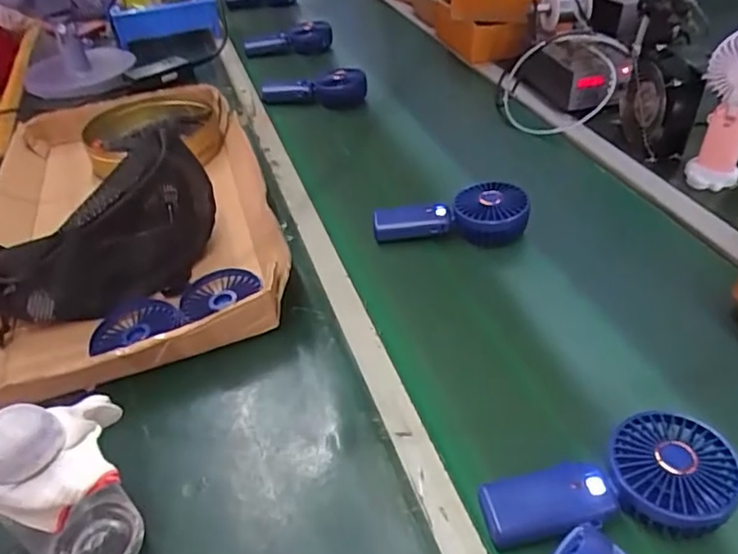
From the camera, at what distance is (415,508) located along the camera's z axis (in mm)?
437

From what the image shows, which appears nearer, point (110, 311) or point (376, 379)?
point (376, 379)

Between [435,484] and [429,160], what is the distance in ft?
1.986

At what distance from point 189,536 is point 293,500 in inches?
3.11

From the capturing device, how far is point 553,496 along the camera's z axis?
0.429 metres

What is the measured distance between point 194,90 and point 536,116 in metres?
0.508

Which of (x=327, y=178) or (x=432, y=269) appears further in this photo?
(x=327, y=178)

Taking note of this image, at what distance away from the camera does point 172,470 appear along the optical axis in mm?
476

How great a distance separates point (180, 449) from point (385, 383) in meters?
0.181

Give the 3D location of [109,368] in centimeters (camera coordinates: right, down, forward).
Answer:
(-22.6, 7.9, 51.9)

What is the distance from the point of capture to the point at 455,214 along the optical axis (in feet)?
2.269

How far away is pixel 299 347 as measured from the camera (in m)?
0.579

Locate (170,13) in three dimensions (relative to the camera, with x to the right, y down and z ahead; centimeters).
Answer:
(-38.1, -50.7, 114.8)

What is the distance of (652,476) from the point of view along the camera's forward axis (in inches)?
16.72

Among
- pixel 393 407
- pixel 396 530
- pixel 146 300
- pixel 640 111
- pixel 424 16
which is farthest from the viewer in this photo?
pixel 424 16

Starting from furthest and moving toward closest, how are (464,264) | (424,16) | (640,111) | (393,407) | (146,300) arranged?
(424,16)
(640,111)
(464,264)
(146,300)
(393,407)

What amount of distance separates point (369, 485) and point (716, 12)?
4.036 feet

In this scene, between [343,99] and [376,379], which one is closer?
[376,379]

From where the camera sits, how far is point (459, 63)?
1.123 metres

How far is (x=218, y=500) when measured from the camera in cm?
45.6

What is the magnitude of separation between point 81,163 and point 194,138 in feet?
1.350

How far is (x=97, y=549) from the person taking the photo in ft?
1.406

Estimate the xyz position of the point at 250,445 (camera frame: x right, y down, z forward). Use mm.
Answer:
(-99, 140, 494)
